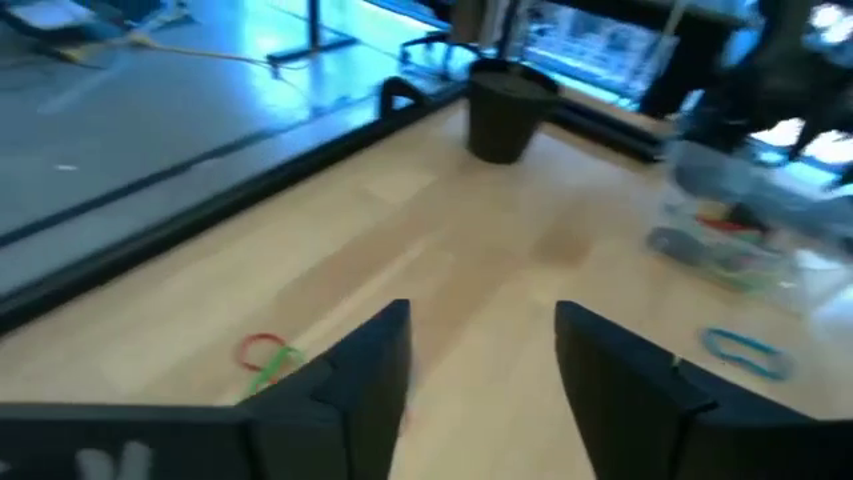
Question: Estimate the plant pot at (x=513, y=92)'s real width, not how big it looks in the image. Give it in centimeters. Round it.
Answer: 10 cm

